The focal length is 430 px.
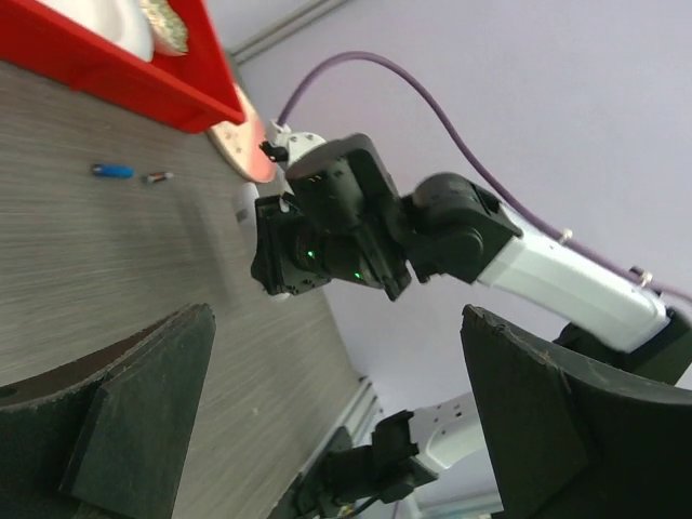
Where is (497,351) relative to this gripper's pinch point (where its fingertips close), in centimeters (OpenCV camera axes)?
(4.4, 0.6, -3.4)

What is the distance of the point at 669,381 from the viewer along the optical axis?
0.375m

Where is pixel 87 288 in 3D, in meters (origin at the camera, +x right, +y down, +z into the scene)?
(-0.210, 0.021, 0.340)

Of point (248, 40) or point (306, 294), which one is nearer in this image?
point (306, 294)

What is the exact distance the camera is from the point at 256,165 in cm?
73.2

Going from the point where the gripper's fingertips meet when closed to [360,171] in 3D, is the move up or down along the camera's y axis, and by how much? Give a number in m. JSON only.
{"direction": "up", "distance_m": 0.083}

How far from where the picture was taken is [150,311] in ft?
1.293

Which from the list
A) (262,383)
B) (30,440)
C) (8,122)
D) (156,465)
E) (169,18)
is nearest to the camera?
(30,440)

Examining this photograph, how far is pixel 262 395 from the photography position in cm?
51.0

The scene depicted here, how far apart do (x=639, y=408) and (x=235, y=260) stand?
54.3 centimetres

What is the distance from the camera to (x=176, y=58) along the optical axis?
578 millimetres

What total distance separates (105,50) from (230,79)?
237 millimetres

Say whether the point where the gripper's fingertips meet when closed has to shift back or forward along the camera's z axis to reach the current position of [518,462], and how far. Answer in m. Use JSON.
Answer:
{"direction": "back", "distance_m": 0.047}

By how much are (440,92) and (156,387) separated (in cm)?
79.3

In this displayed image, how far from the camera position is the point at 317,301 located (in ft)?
2.566

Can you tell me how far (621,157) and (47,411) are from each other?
0.855m

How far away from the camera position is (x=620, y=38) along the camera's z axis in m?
0.701

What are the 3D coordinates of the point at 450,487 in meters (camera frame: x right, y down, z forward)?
(0.200, 0.436, 0.816)

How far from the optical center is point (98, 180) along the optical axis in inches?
15.56

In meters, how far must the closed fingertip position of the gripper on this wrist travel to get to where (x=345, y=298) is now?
0.705

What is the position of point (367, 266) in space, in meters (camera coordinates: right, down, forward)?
(0.016, 0.004, 0.339)

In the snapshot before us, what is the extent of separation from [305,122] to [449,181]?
57.9 centimetres

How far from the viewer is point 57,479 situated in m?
0.068

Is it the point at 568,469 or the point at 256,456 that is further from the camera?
the point at 256,456

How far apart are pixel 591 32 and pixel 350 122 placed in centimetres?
44.1

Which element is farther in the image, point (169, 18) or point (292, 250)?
point (169, 18)

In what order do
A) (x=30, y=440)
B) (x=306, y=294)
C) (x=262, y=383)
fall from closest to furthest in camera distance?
(x=30, y=440) → (x=262, y=383) → (x=306, y=294)
